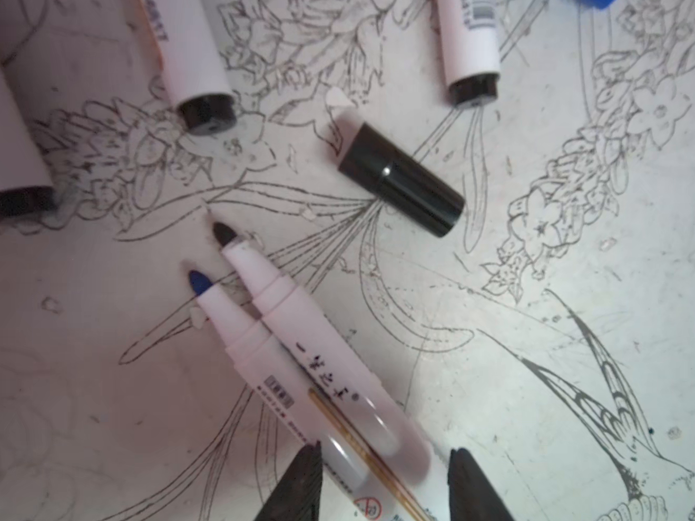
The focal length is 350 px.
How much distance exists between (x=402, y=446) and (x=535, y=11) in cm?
12.4

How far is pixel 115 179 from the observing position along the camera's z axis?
0.100 meters

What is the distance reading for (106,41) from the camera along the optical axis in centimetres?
9.6

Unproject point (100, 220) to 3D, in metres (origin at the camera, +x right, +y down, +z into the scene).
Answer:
(-0.064, -0.010, 0.102)

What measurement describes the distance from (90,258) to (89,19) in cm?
5.5

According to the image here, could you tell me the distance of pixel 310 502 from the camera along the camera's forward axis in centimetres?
8.0

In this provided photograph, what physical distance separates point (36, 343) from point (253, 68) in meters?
0.090

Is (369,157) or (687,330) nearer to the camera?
(369,157)

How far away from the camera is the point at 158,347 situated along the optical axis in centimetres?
10.7

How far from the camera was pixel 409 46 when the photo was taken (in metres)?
0.099

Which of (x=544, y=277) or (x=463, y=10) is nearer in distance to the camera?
(x=463, y=10)

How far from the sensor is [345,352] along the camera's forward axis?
98 mm

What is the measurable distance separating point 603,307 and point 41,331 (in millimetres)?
168

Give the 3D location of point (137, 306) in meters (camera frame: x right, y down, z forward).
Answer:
(-0.057, 0.012, 0.105)

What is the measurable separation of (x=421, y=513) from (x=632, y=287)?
0.098 metres

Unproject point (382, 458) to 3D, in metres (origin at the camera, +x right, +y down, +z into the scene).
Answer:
(0.010, 0.053, 0.101)

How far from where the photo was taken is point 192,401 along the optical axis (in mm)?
109

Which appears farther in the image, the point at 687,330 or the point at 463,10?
the point at 687,330

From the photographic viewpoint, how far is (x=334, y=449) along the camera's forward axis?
97 millimetres

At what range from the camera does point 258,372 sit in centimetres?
9.7

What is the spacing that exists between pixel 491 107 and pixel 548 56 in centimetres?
2.2
